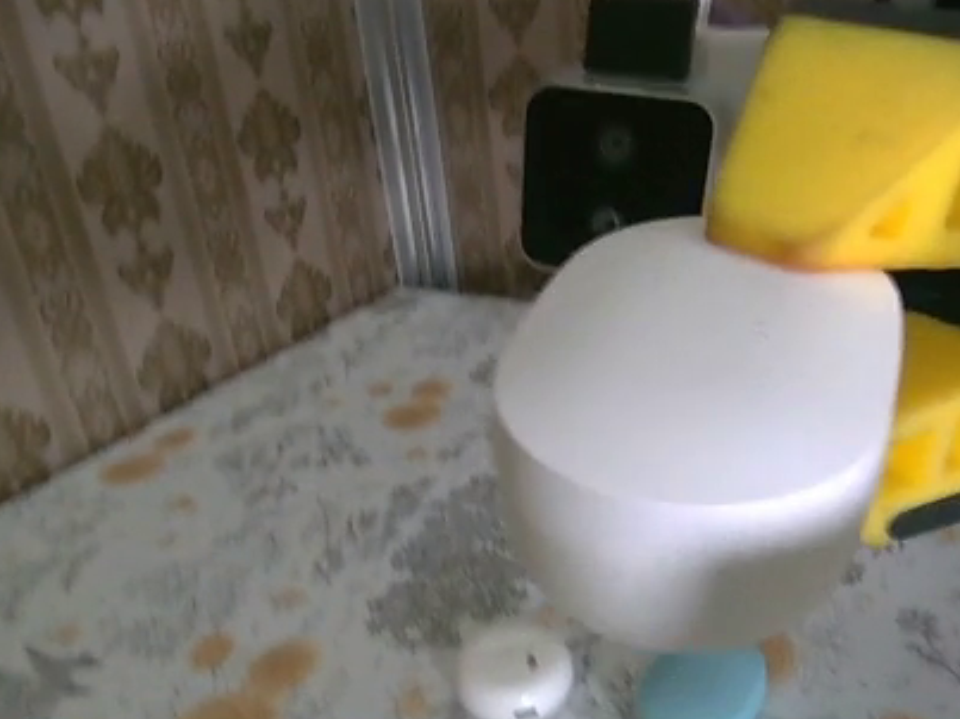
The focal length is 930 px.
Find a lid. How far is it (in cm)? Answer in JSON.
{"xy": [684, 372], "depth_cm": 9.1}
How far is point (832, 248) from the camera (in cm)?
10.4
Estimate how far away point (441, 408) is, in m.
0.63
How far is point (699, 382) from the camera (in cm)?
9.0
